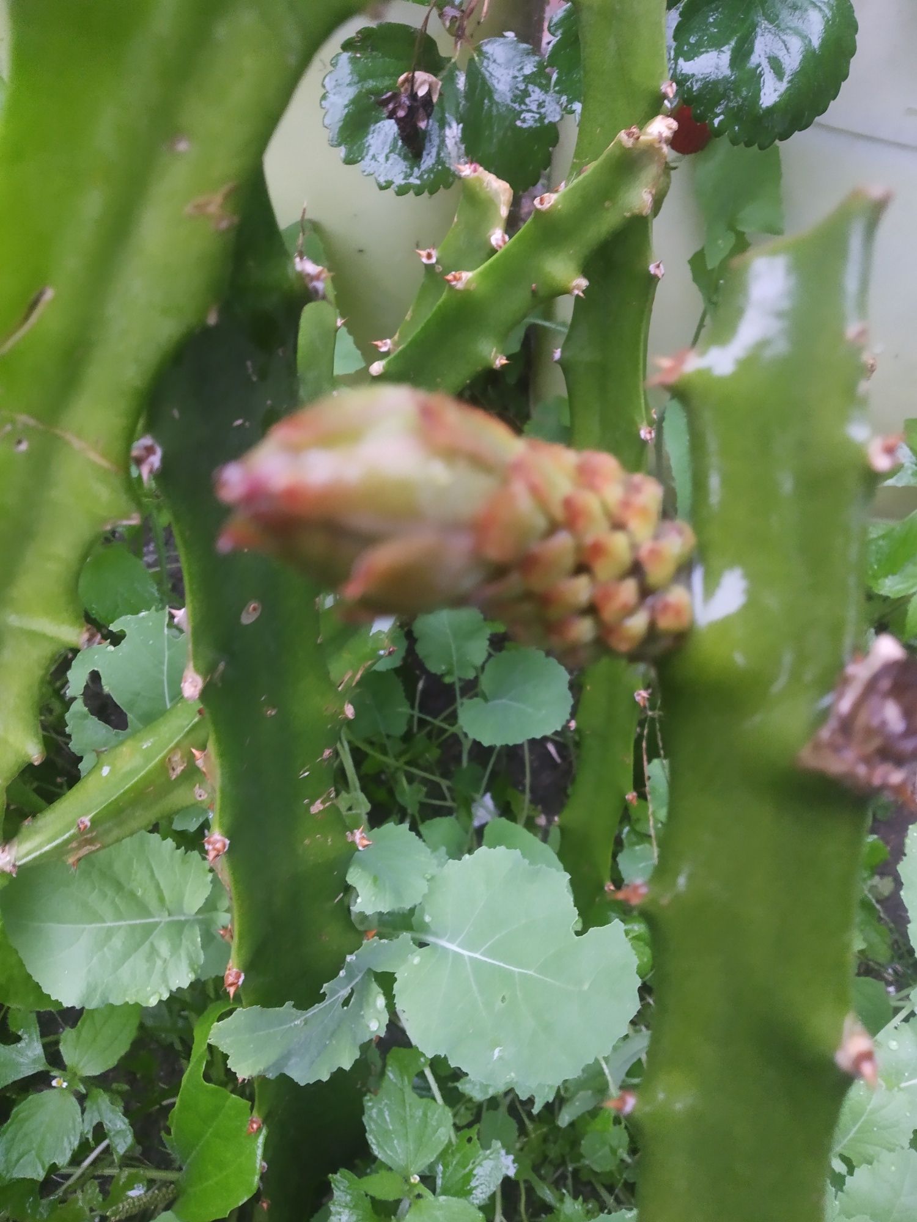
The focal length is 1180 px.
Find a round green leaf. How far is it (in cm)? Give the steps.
Pixel: (512, 975)
Opposite edges: (427, 892), (603, 1053)
Span in pixels = √((603 − 427)² + (1053 − 892)²) = 239 px
Actual span ≈ 8.1 cm
Distance from the camera = focal length × actual span / span in pixels = 1180 × 8.1 / 239 = 40.0 cm
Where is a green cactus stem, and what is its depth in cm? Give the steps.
Pixel: (260, 700)
Opposite edges: (246, 201), (304, 1213)
Span in pixels = √((304 − 246)² + (1213 − 201)²) = 1014 px
Actual span ≈ 30.6 cm
Distance from the camera = focal length × actual span / span in pixels = 1180 × 30.6 / 1014 = 35.6 cm
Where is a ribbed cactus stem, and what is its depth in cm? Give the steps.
Pixel: (532, 265)
Opposite edges: (390, 380), (669, 133)
Span in pixels = √((669 − 390)² + (380 − 133)²) = 373 px
Actual span ≈ 12.8 cm
Distance from the camera = focal length × actual span / span in pixels = 1180 × 12.8 / 373 = 40.5 cm
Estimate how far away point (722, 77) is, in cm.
49.5
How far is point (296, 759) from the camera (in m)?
0.373
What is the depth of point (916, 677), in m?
0.224
